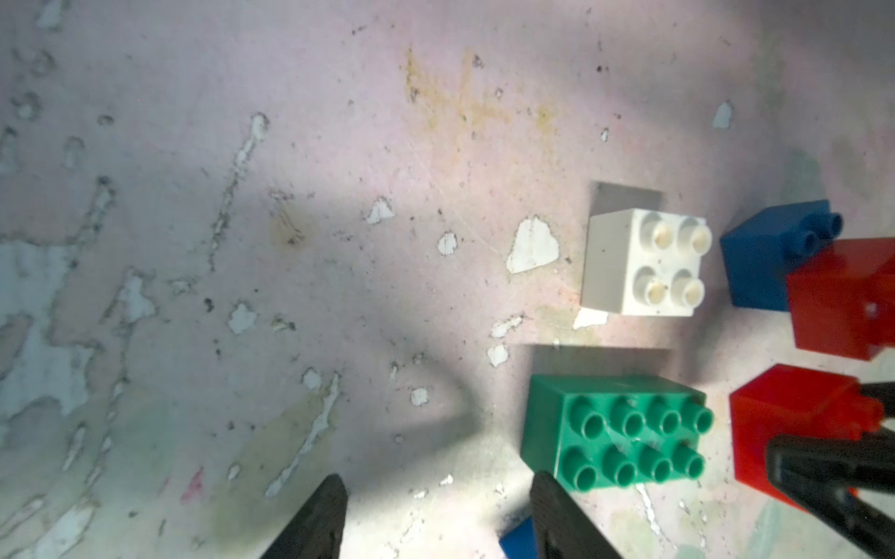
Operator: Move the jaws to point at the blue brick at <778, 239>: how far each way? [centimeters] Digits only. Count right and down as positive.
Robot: (+12.7, -5.4)
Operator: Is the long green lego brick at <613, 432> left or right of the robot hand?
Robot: right
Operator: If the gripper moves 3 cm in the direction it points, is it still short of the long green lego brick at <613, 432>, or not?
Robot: no
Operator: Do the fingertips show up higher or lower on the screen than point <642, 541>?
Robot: higher
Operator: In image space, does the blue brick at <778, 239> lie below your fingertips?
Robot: no
